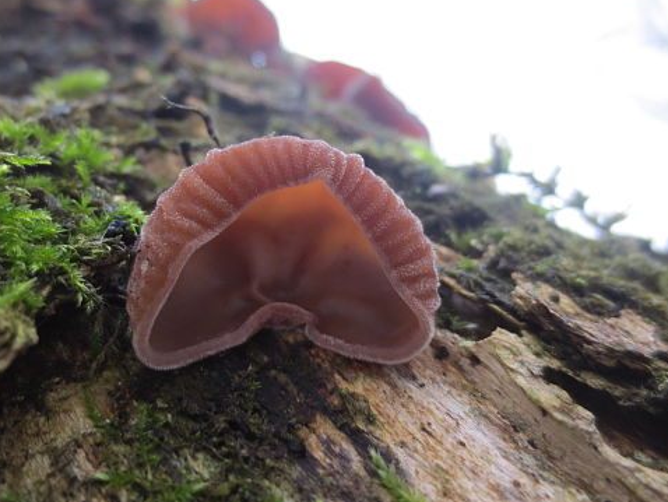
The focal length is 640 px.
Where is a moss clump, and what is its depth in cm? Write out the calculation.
Pixel: (74, 84)
Edges: (35, 91), (109, 77)
Size in the image = √((109 - 35)² + (91 - 77)²) = 75 px
Actual size ≈ 1.7 cm
Distance = focal length · actual size / size in the image = 640 · 1.7 / 75 = 14.5 cm
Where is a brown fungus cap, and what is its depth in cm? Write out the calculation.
Pixel: (282, 256)
Edges: (137, 259), (433, 256)
Size in the image = √((433 - 137)² + (259 - 256)²) = 296 px
Actual size ≈ 4.0 cm
Distance = focal length · actual size / size in the image = 640 · 4.0 / 296 = 8.6 cm
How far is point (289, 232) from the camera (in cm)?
9.2
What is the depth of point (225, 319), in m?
0.089
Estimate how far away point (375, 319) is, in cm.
9.1
